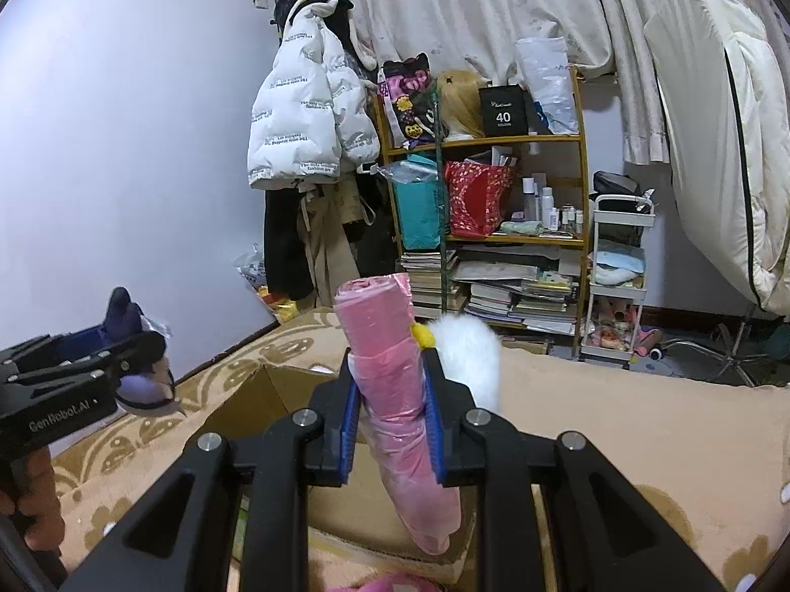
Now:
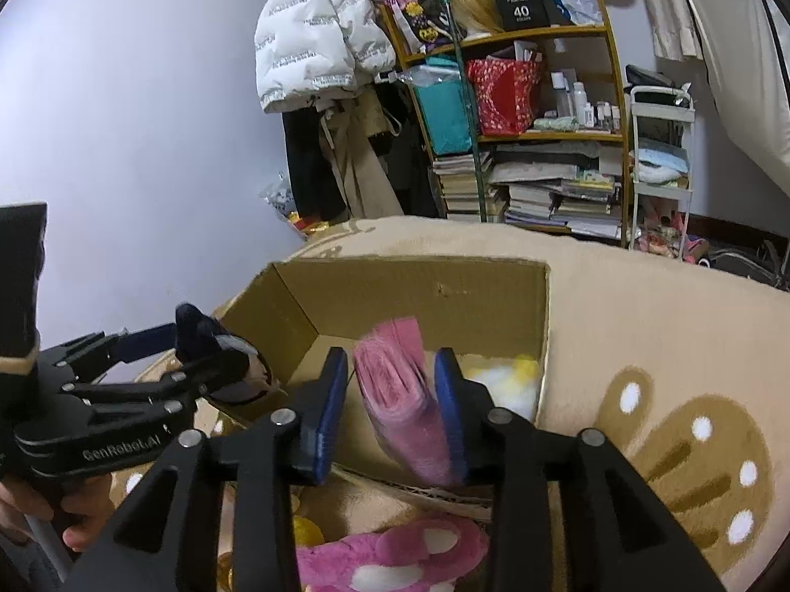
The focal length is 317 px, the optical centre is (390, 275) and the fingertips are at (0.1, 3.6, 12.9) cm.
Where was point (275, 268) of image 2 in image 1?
[266, 370]
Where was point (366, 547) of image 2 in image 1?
out of view
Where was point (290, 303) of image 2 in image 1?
[277, 401]
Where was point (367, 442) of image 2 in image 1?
[343, 509]
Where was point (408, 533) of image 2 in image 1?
[381, 586]
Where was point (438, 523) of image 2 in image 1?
[401, 580]
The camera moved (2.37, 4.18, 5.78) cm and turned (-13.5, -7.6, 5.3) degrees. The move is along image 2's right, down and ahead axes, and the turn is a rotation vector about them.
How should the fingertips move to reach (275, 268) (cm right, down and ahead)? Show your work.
In image 1: (266, 370)
Lens distortion: too large to triangulate
Depth: about 29.0 cm
Right of the camera: about -11.0 cm
Down from the camera: about -0.7 cm
From the fingertips = (right, down, depth) - fingertips = (-11.0, -0.7, 29.0) - (0.1, 3.6, 12.9) = (-11.1, -4.3, 16.1) cm
Is that point where the fingertips would close? no
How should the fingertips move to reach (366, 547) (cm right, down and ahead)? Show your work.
In image 1: out of view, so can't triangulate
Depth: about 12.7 cm
Right of the camera: about -1.3 cm
Down from the camera: about 15.1 cm
From the fingertips = (right, down, depth) - fingertips = (-1.3, 15.1, 12.7) - (0.1, 3.6, 12.9) = (-1.4, 11.5, -0.2) cm
Is that point where the fingertips would close? no
